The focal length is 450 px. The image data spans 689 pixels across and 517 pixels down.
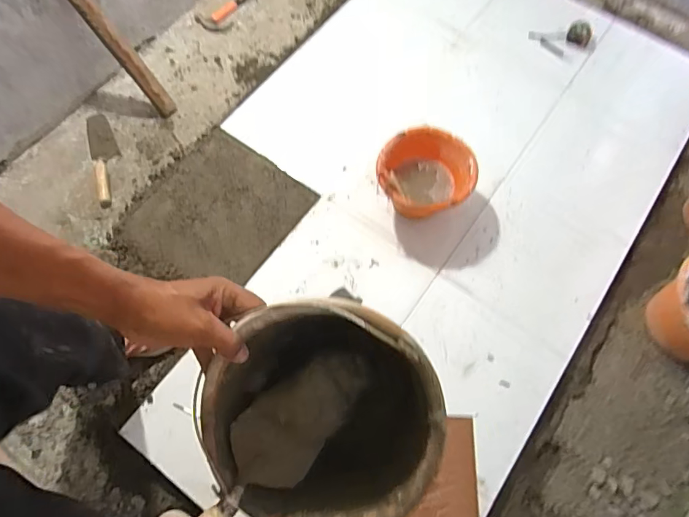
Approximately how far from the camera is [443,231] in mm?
1277

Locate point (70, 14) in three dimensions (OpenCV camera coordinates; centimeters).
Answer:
(-78.7, -70.0, 129.4)

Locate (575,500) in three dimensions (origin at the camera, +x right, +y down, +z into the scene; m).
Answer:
(0.576, 0.602, 1.123)

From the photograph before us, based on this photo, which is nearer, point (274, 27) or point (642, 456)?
point (642, 456)

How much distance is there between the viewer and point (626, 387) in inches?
48.60

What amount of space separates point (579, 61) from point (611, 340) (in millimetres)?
990

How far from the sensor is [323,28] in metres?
1.615

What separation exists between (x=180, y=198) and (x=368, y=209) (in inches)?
22.05

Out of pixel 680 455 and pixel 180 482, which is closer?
pixel 180 482

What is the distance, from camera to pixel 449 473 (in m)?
0.871

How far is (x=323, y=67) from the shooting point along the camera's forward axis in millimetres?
1582

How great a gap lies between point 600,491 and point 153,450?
1110mm

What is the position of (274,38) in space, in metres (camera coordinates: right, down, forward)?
(-0.252, -0.797, 1.633)

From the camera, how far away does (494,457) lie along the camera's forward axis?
1.085 meters

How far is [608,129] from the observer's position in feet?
4.928

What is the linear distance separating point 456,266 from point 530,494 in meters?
0.602

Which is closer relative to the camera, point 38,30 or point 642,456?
point 642,456

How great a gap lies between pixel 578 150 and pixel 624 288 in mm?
477

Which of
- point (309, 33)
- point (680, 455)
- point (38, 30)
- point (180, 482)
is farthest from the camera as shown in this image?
point (309, 33)

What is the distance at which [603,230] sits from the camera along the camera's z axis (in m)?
1.361

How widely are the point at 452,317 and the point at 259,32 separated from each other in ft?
4.043

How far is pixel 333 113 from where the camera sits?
5.115 feet

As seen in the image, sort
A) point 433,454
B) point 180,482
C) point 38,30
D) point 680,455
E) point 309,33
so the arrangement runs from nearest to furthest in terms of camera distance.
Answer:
1. point 433,454
2. point 180,482
3. point 680,455
4. point 38,30
5. point 309,33
